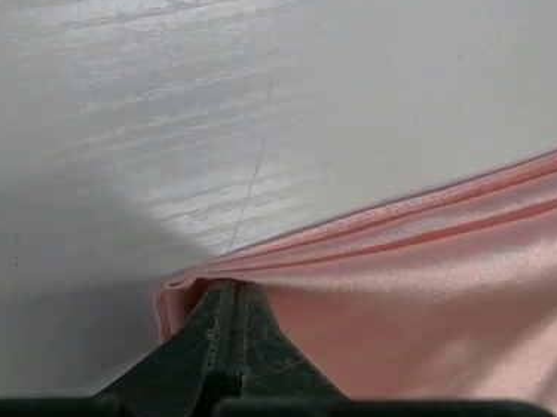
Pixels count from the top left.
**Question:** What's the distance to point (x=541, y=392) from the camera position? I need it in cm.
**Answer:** roughly 24.6 centimeters

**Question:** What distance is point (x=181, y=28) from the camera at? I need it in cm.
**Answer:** roughly 12.8 centimeters

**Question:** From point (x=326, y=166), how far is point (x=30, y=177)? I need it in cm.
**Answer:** roughly 7.6 centimeters

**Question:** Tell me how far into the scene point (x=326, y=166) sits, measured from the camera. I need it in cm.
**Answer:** roughly 15.9 centimeters

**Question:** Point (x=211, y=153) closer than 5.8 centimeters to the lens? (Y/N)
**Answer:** N

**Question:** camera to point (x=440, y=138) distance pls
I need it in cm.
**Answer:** roughly 17.8 centimeters

